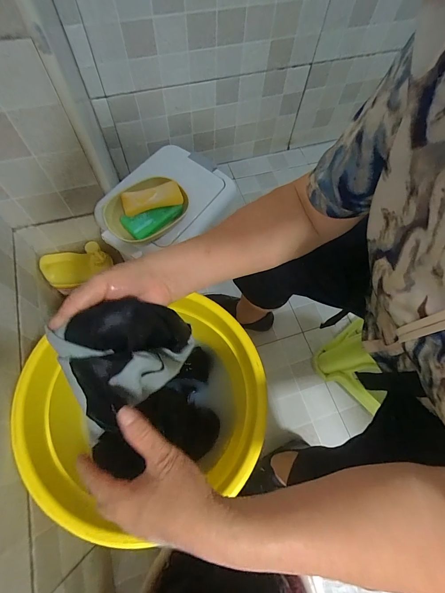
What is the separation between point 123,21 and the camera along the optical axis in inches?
27.35

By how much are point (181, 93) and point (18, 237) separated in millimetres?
601

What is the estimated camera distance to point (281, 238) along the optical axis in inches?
13.40

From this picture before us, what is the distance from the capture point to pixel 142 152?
95.6cm

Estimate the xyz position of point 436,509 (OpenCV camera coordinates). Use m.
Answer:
(0.174, 0.173, 0.238)

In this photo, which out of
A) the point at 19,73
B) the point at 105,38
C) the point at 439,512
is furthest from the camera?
the point at 105,38

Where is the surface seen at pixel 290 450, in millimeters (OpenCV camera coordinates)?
(152, 342, 652)

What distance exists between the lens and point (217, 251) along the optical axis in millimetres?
331

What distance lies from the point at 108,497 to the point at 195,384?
0.359 meters

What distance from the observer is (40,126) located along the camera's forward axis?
0.444 metres

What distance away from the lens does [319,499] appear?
243 mm

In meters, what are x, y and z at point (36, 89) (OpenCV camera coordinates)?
(-0.255, -0.283, 0.400)

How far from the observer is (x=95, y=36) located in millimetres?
685

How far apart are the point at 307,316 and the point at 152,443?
67.3cm

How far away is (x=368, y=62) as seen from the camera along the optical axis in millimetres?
928

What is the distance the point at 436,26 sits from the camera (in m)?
0.177

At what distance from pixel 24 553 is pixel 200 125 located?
1.067 meters

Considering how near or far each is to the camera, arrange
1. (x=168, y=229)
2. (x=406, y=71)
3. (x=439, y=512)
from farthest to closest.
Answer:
(x=168, y=229) > (x=439, y=512) > (x=406, y=71)

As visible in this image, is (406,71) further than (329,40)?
No

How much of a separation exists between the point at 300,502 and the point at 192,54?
97.3cm

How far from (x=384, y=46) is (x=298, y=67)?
0.934 feet

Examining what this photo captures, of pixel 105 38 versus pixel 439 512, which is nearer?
pixel 439 512

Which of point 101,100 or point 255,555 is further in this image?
point 101,100
